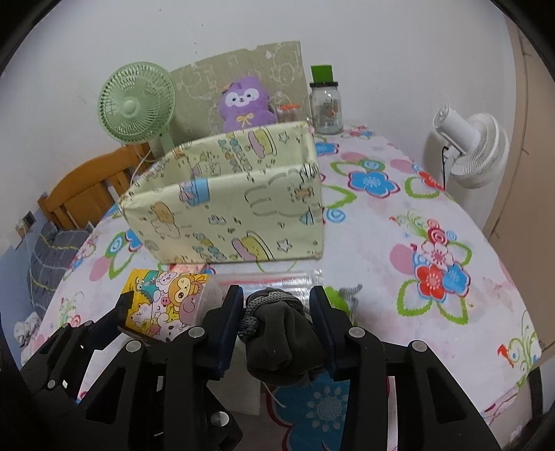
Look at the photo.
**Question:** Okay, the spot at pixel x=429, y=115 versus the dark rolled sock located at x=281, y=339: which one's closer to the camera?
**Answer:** The dark rolled sock located at x=281, y=339.

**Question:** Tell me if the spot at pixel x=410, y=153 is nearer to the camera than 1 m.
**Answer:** Yes.

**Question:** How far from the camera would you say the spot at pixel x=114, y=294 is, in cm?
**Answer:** 21.2 cm.

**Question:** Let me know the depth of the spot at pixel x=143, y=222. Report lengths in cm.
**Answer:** 18.0 cm.

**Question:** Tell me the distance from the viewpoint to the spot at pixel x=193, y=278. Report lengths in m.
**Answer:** 0.121 m.

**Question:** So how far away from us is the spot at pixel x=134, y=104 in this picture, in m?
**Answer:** 0.327 m.

